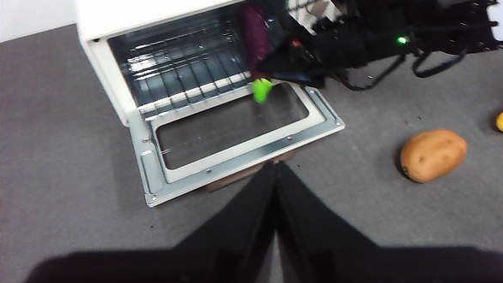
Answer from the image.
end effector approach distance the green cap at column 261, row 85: 42 centimetres
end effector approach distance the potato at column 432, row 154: 35 centimetres
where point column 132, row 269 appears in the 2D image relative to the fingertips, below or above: below
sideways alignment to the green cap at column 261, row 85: 2 centimetres to the left
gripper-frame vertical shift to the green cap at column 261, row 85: 11 centimetres down
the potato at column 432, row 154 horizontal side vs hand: right
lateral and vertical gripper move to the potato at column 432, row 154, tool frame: 21 centimetres to the right, 18 centimetres down
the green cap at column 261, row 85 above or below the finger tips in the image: above
